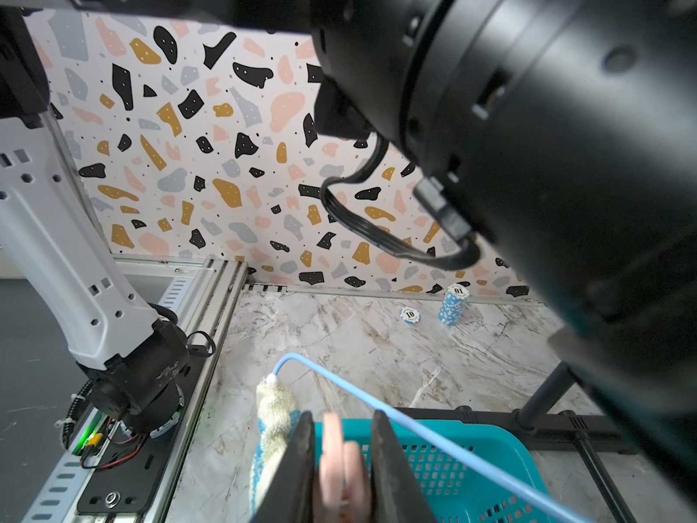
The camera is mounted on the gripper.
Next, the distance between the spot at pixel (607, 487) and the pink clothespin at (340, 456). Give it in centimetres. Around 48.6cm
Does the spot at pixel (235, 307) lie beyond 92cm of the camera? Return a boolean. False
Checking: how far is the pink clothespin at (340, 456) from my camera right now in centimetres? Around 7.4cm
How far is the spot at pixel (305, 151) from me, looking through this camera in centimetres? Around 52.2cm
